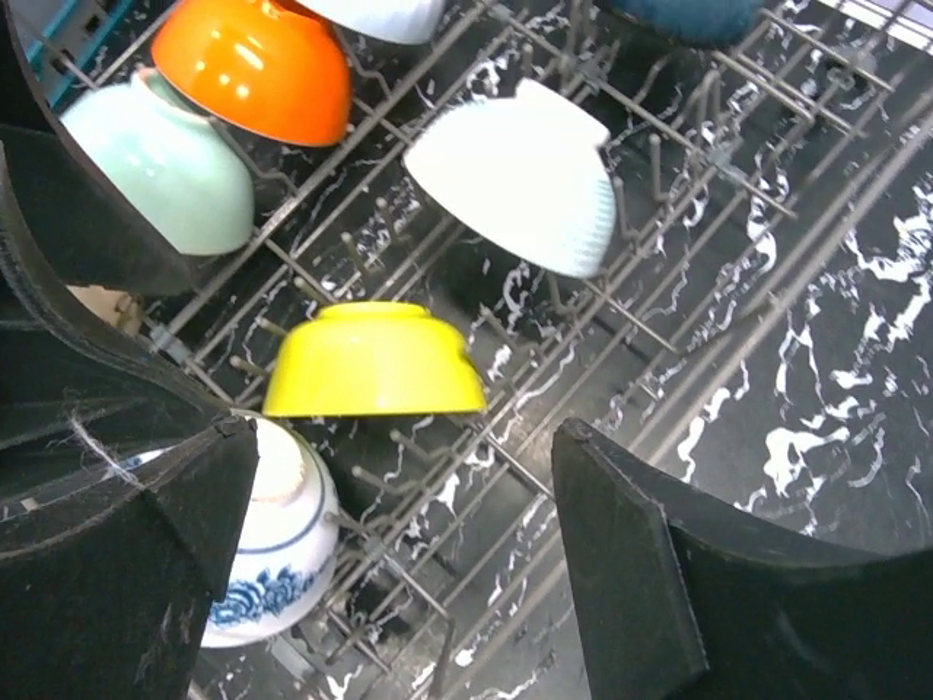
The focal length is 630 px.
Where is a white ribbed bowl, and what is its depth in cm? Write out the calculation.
Pixel: (506, 161)
Opposite edges: (440, 118), (614, 219)
Size in the image = √((614 − 440)² + (219 − 118)²) = 201 px
Actual size ≈ 9.4 cm
Depth = focal length × actual size ÷ size in the image = 630 × 9.4 ÷ 201 = 29.5 cm
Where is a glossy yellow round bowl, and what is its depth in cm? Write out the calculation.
Pixel: (373, 360)
Opposite edges: (277, 361), (467, 356)
Size in the image = √((467 − 277)² + (361 − 356)²) = 190 px
Actual size ≈ 9.0 cm
Depth = focal length × actual size ÷ size in the image = 630 × 9.0 ÷ 190 = 29.8 cm
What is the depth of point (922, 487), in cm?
37.6
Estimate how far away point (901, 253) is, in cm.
40.2
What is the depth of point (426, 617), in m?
0.387
